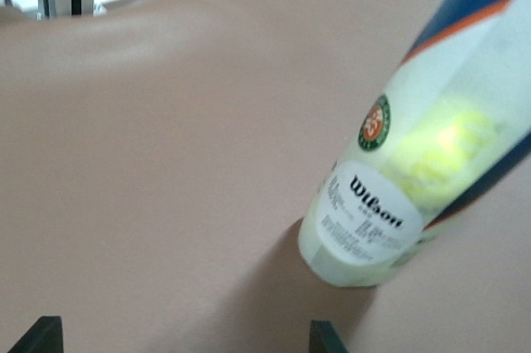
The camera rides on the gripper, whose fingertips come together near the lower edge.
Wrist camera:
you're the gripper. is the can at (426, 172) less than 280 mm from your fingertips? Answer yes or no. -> Yes
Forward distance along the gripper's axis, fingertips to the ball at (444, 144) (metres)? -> 0.031 m
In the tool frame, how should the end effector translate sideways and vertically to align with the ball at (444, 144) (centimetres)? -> Right by 11.5 cm and up by 7.9 cm
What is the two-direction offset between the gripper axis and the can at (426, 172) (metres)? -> Right by 0.112 m and up by 0.066 m
